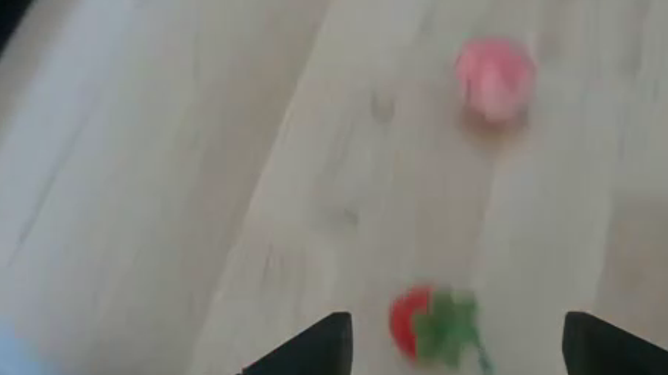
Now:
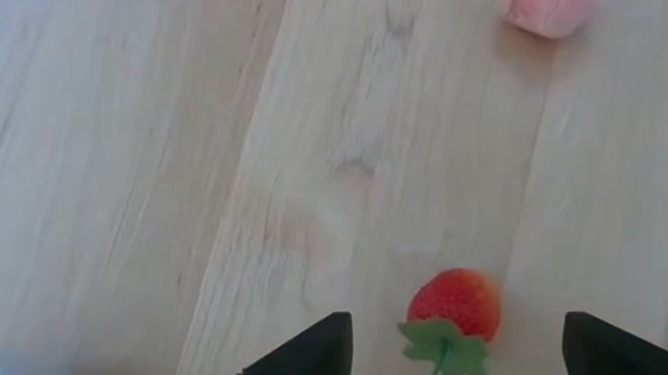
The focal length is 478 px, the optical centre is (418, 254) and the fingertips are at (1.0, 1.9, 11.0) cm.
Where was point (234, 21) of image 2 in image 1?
[254, 96]
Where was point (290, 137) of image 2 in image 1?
[292, 187]
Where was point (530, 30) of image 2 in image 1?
[482, 113]
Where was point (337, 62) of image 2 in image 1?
[333, 132]
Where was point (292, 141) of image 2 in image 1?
[293, 191]
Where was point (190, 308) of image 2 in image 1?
[200, 322]
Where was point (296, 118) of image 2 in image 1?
[298, 173]
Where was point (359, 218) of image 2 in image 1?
[345, 252]
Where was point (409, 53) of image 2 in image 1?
[390, 128]
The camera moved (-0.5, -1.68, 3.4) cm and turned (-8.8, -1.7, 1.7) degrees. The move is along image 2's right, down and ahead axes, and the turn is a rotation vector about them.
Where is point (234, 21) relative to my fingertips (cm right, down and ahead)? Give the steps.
Same point in image 1: (254, 96)
Lens distortion: small
Without the rotation = (254, 96) rotated by (8.8, 1.7, -1.7) degrees = (254, 17)
Parallax in x = 254 − 234 = 20 px
Pixels from centre = 254 − 418 = -164 px
Depth = (focal length × move right − pixels from centre × move ahead) ÷ parallax = (478 × (-0.5) − (-164) × 3.4) ÷ 20 = (-239 − (-557.6)) ÷ 20 = 318.6 ÷ 20 = 15.9 cm
Right of the camera ≈ -6.2 cm
Down from the camera ≈ -7.9 cm
From the fingertips = (right, down, depth) − fingertips = (-6.2, -7.9, 15.9) − (1.0, 1.9, 11.0) = (-7.2, -9.8, 4.9) cm
Between the fingers? no
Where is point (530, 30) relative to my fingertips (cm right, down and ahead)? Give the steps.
Same point in image 1: (482, 113)
Lens distortion: small
Without the rotation = (482, 113) rotated by (8.8, 1.7, -1.7) degrees = (495, 26)
Parallax in x = 495 − 530 = -35 px
Pixels from centre = 495 − 418 = 77 px
Depth = (focal length × move right − pixels from centre × move ahead) ÷ parallax = (478 × (-0.5) − 77 × 3.4) ÷ (-35) = (-239 − 261.8) ÷ (-35) = -500.8 ÷ (-35) = 14.3 cm
Right of the camera = (x − centre x) × depth ÷ focal length = (530 − 418) × 14.3 ÷ 478 = 3.4 cm
Down from the camera = (y − centre y) × depth ÷ focal length = (30 − 254) × 14.3 ÷ 478 = -6.7 cm
From the fingertips = (right, down, depth) − fingertips = (3.4, -6.7, 14.3) − (1.0, 1.9, 11.0) = (2.4, -8.6, 3.3) cm
Between the fingers? no
